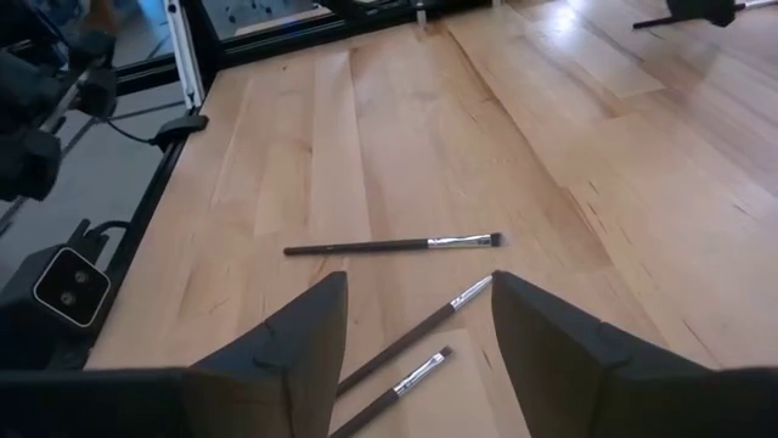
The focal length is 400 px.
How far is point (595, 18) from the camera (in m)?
0.458
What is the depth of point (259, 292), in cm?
26.5
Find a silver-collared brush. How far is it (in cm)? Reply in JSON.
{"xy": [481, 241], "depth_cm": 25.8}
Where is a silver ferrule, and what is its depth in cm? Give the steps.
Location: (409, 382)
Edges: (396, 392), (443, 355)
Size in the image = √((443 - 396)² + (392 - 355)²) = 60 px
True size ≈ 3.1 cm
Depth = focal length × true size / size in the image = 400 × 3.1 / 60 = 20.7 cm
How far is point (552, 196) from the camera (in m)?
0.274
